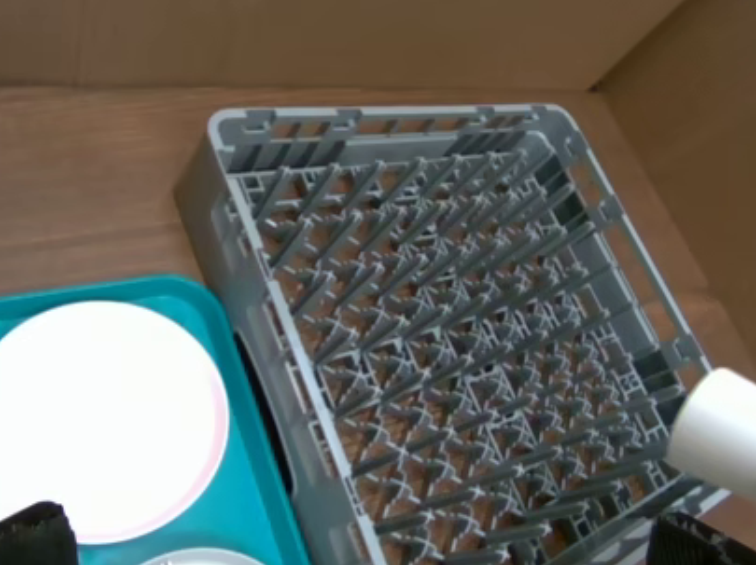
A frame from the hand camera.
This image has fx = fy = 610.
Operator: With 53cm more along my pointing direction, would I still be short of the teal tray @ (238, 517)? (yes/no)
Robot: No.
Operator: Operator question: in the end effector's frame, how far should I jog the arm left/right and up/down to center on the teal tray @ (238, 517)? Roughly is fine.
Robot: Left 10cm, down 29cm.
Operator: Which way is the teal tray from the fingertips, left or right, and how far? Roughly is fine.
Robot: Left 10cm.
